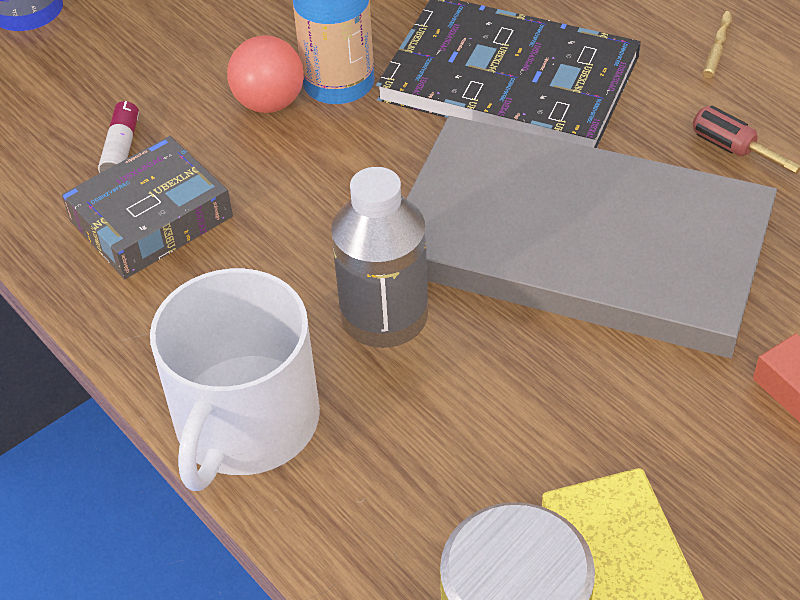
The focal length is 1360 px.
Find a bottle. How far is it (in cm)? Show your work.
Pixel: (380, 261)
Edges: (334, 261), (425, 253)
Span in pixels = √((425 - 334)² + (261 - 253)²) = 91 px
Real span ≈ 5.6 cm
Distance = focal length × real span / span in pixels = 1360 × 5.6 / 91 = 83.7 cm
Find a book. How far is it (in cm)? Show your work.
Pixel: (510, 71)
Edges: (400, 47), (620, 96)
Span in pixels = √((620 - 400)² + (96 - 47)²) = 225 px
Real span ≈ 17.4 cm
Distance = focal length × real span / span in pixels = 1360 × 17.4 / 225 = 105.2 cm
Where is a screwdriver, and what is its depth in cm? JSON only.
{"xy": [734, 136], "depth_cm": 96.4}
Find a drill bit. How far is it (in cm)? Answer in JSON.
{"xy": [717, 47], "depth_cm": 104.3}
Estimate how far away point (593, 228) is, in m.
0.907
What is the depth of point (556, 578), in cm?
64.3
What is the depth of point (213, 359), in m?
0.863
